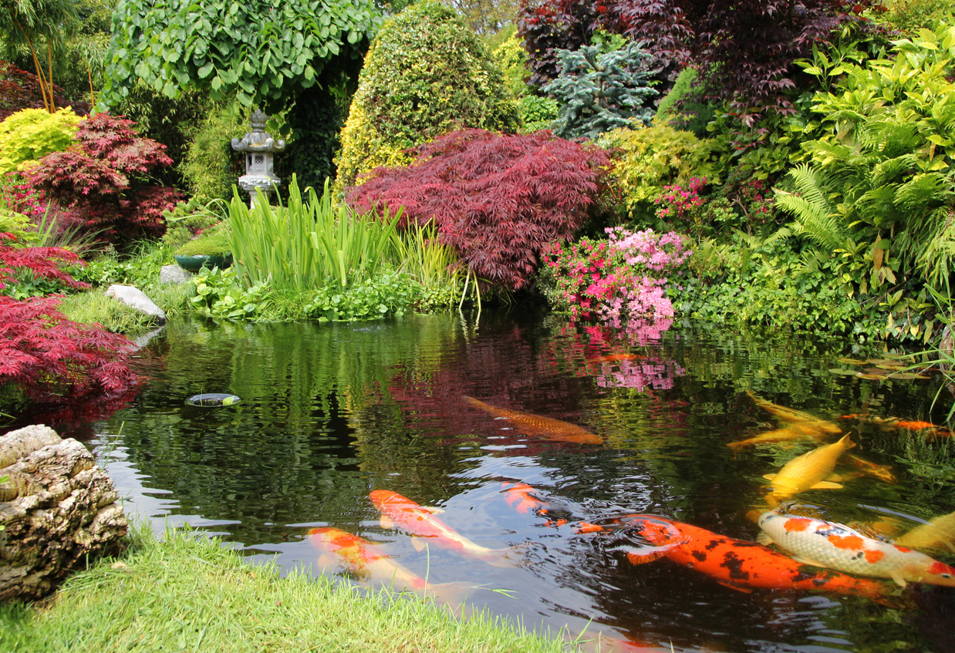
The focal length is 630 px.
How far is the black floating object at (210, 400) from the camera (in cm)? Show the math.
Endpoints: (187, 399), (239, 399)
Physical span ≈ 32.0 cm
Apparent span = 239 - 187 = 52 px
Distance = focal length × physical span / apparent span = 630 × 32.0 / 52 = 387.7 cm
